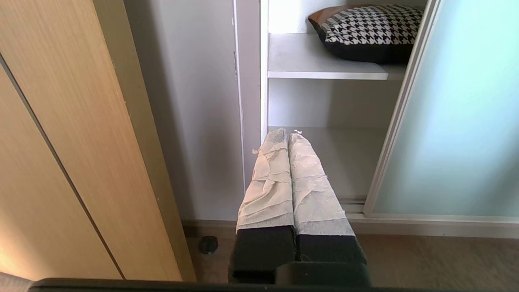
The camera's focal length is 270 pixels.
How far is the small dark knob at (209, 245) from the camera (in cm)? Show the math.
Real span ≈ 6.3 cm
Edge pixels: (198, 245), (218, 245)
Span in the image = 218 - 198 = 20 px
Distance = focal length × real span / span in the image = 270 × 6.3 / 20 = 85.0 cm
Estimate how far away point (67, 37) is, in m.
0.261
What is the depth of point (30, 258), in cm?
61.0
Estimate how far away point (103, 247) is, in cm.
51.0
